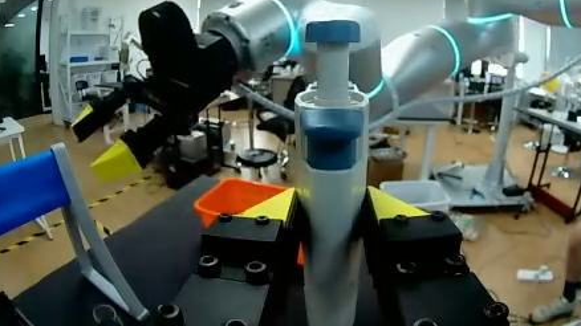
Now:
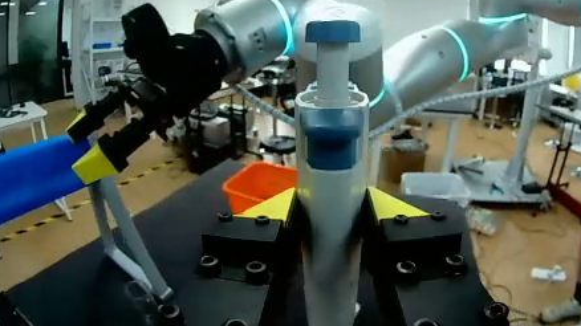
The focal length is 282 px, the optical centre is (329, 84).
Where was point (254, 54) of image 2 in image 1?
moved
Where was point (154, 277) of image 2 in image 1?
[131, 296]
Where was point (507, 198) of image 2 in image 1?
[488, 202]
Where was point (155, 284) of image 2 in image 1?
[133, 302]
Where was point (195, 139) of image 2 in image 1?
[172, 154]
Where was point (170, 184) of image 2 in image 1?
[148, 200]
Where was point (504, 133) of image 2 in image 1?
[483, 137]
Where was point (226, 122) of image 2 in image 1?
[202, 136]
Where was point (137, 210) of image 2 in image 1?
[116, 227]
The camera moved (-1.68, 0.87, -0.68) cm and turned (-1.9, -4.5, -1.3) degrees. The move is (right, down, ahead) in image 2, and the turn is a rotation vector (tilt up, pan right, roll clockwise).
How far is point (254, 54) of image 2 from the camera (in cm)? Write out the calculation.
In image 1: it moved, so can't triangulate
Depth by eye ≈ 29.8 cm
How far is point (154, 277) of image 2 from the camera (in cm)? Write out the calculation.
In image 1: (131, 296)
Lens distortion: too large to triangulate
Depth by eye ≈ 27.8 cm
